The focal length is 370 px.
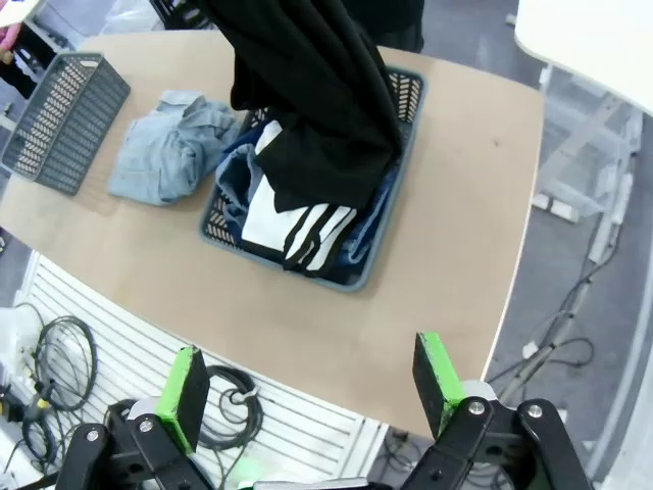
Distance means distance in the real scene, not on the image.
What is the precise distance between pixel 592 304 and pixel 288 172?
1.436 m

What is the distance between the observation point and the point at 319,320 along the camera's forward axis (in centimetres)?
52.8

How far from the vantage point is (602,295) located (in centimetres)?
122.3

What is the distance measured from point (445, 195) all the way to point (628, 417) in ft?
4.586

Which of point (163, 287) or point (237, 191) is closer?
point (237, 191)

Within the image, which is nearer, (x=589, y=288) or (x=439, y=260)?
(x=439, y=260)

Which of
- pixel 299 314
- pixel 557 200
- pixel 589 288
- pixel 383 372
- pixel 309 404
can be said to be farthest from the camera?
pixel 557 200

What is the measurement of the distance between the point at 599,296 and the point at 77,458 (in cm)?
165.9

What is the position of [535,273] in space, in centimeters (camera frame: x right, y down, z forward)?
(82.3, 7.6, 130.4)

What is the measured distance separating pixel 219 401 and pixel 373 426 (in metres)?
0.295

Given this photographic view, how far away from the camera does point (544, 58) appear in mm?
558

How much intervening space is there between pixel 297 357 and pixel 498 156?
0.434m

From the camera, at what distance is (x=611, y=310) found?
1.201m

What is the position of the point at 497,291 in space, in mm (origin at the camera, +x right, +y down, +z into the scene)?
(244, 54, 489)

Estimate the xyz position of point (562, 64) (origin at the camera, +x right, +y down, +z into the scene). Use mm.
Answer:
(458, -366, 548)

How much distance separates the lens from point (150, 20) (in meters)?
1.795

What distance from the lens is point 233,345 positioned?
543mm

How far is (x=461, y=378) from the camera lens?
0.476 meters

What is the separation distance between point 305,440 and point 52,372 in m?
0.700

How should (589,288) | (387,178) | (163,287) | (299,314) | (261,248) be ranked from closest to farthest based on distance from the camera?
(387,178), (261,248), (299,314), (163,287), (589,288)

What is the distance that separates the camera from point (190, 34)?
2.312 ft

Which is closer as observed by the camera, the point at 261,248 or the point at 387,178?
the point at 387,178

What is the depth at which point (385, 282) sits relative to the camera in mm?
522
